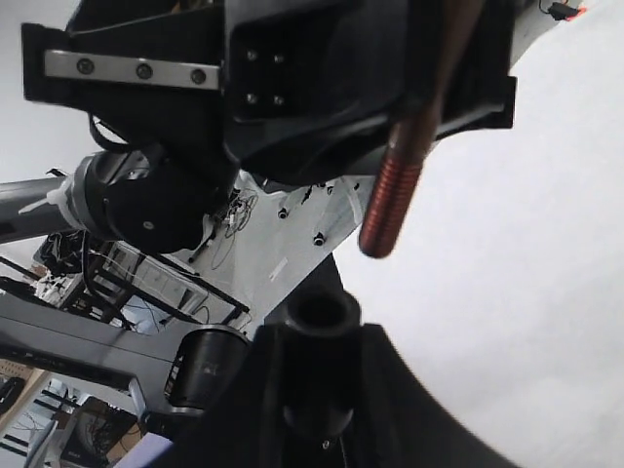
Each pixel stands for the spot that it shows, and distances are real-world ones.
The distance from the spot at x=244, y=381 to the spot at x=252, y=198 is 3.6m.
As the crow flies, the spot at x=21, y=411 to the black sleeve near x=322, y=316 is 2.5m.
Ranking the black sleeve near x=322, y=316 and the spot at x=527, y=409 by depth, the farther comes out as the spot at x=527, y=409.
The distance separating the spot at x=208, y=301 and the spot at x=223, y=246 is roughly 0.6m.
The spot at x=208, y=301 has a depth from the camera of 3.0m.
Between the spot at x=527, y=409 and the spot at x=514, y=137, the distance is 0.3m.
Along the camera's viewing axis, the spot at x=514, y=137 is 0.5m out.
